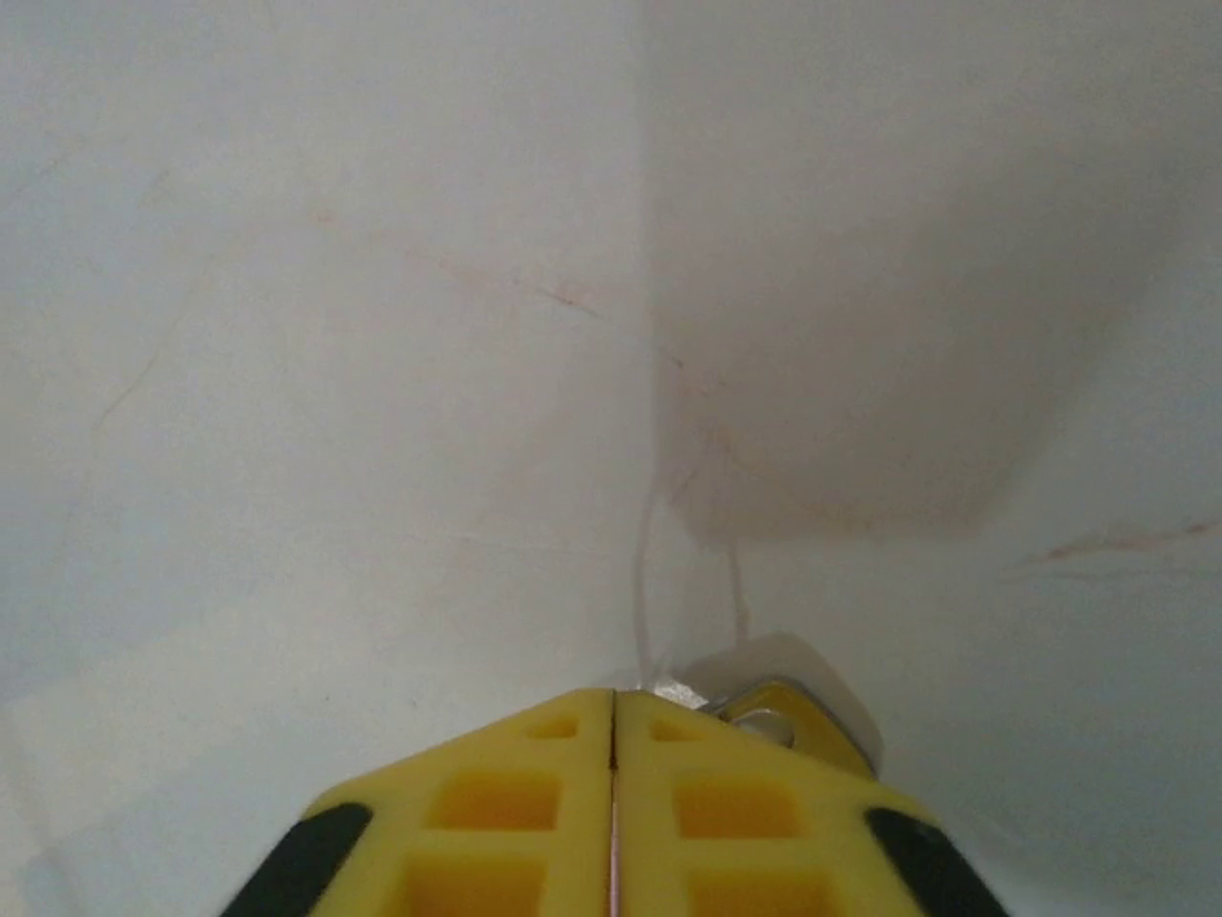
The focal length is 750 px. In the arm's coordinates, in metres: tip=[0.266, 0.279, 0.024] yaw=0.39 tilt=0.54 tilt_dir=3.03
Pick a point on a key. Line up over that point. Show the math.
Key: pixel (770, 709)
Where the gripper would land: (653, 689)
Gap right in the picture ≈ 0.017 m
Gap up in the picture ≈ 0.002 m
Picture right, in the arm's axes = (cos(yaw), sin(yaw)) = (cos(0.39), sin(0.39)) = (0.925, 0.380)
Picture up, in the arm's axes = (-sin(yaw), cos(yaw)) = (-0.380, 0.925)
Move = gap right · picture right + gap up · picture up = 0.017 · (0.925, 0.380) + 0.002 · (-0.380, 0.925) = (0.015, 0.008) m
Target = tip + move = (0.266, 0.279) + (0.015, 0.008) = (0.281, 0.287) m
Distance to move = √(0.015² + 0.008²) = 0.017 m
Lined up to begin with (within 0.02 m)? 0.017 < 0.02, so yes
